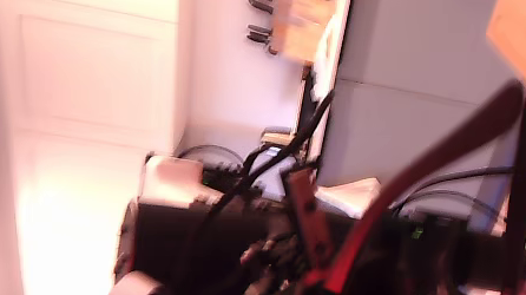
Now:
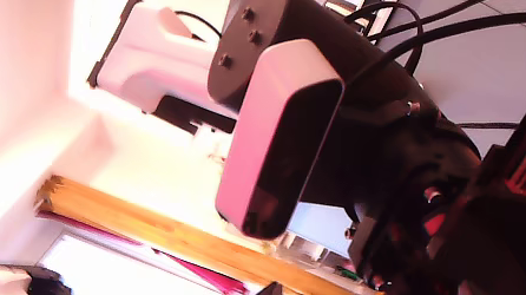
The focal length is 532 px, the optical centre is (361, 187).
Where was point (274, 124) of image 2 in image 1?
moved
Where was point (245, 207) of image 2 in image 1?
moved
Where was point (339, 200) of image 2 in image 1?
moved
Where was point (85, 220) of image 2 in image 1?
out of view
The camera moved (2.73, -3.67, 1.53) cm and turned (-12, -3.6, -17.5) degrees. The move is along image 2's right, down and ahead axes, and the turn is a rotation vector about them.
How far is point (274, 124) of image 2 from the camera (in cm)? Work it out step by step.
Match in image 1: it moved, so can't triangulate
Depth ≈ 17.8 cm
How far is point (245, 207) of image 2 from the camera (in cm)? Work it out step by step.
Match in image 1: it moved, so can't triangulate
Depth ≈ 18.4 cm
